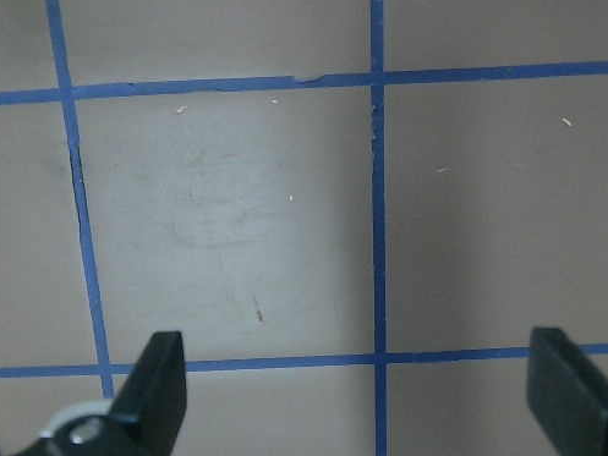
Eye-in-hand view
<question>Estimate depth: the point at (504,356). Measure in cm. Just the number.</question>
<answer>49.7</answer>
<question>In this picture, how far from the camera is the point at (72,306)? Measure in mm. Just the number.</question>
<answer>487</answer>
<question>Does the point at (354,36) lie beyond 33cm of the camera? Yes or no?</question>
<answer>yes</answer>
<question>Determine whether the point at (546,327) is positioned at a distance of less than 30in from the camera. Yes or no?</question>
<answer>yes</answer>
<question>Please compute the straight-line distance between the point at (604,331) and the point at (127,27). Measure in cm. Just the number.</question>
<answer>46.1</answer>
